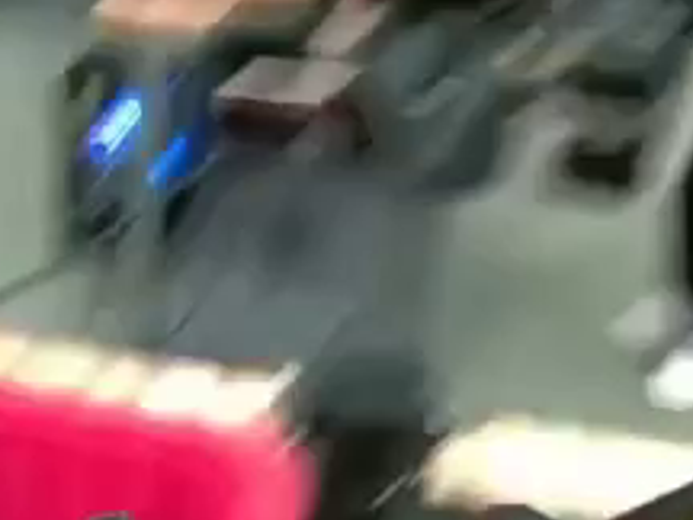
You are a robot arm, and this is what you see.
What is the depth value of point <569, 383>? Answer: About 2571 millimeters.
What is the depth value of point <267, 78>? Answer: About 456 millimeters.
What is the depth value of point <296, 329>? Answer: About 2244 millimeters.
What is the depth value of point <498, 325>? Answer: About 2771 millimeters.
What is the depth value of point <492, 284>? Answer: About 2958 millimeters.
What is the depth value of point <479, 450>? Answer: About 857 millimeters.
